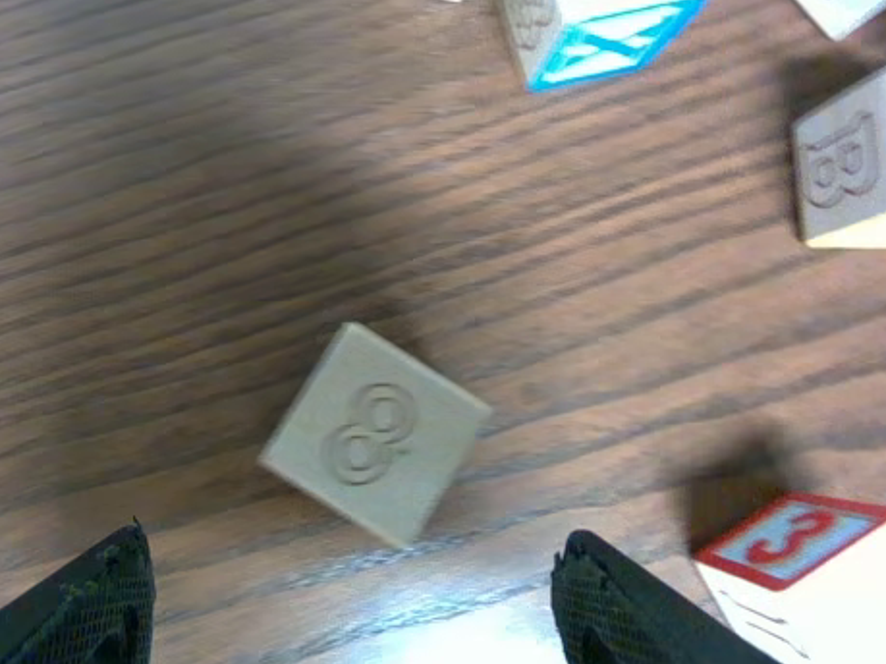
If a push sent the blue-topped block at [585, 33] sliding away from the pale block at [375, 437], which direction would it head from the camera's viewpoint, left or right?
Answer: right
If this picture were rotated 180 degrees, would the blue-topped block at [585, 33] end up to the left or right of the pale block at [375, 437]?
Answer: left
